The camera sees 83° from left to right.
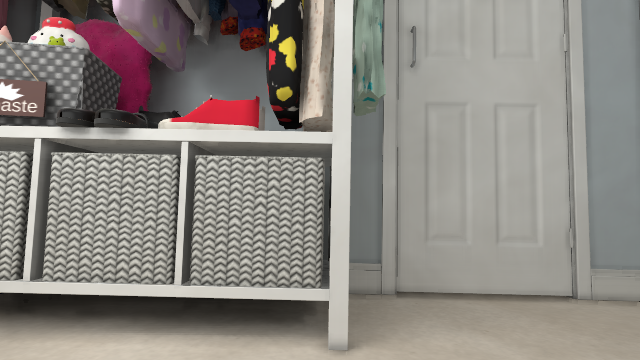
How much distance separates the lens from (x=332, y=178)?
0.891 m

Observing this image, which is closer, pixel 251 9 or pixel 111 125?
pixel 111 125

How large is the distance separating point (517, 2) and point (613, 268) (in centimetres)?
114.6

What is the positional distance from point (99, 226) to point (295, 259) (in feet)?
1.615

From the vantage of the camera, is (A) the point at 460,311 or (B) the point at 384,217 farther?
(B) the point at 384,217

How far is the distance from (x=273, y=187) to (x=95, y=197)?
0.445 metres

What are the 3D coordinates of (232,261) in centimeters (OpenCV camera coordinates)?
(-21.4, 19.9, 89.2)

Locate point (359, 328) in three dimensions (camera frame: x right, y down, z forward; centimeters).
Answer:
(11.1, 41.6, 102.2)

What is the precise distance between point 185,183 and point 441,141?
103.1 centimetres

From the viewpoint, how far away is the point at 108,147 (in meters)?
1.038

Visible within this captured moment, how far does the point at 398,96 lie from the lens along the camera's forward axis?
4.942 ft

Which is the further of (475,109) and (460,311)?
(475,109)

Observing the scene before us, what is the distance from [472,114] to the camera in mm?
1496

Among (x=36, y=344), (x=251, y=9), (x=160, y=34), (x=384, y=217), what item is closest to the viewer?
(x=36, y=344)

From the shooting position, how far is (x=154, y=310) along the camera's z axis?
3.778 feet

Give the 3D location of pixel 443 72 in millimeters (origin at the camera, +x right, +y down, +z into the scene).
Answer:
(512, -445, 1511)

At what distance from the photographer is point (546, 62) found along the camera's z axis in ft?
4.951

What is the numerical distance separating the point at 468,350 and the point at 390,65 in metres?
1.079

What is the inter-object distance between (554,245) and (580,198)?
8.35 inches

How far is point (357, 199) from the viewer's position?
1473 millimetres

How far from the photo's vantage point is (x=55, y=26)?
43.73 inches

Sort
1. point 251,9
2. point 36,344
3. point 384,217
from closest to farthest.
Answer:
point 36,344, point 251,9, point 384,217

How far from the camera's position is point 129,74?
1.304 meters
